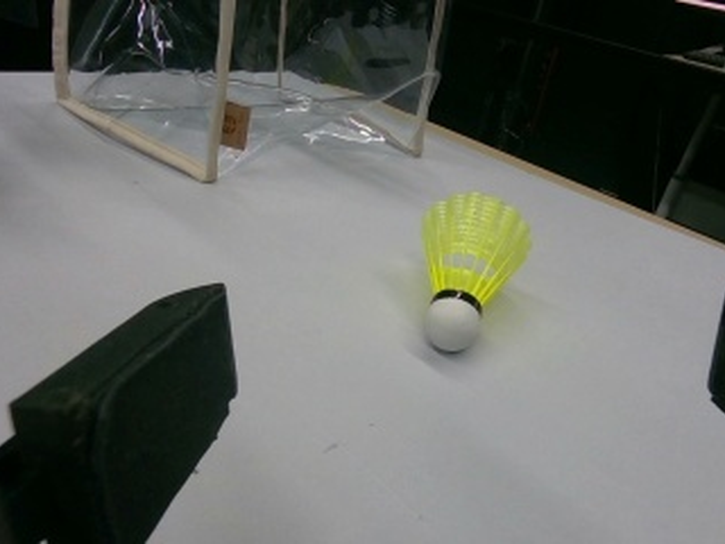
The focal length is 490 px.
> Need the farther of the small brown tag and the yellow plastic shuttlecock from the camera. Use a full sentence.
When the small brown tag and the yellow plastic shuttlecock are compared by camera distance, the farther is the small brown tag.
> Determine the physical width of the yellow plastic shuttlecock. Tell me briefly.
For the yellow plastic shuttlecock, the width is 4.6 cm.
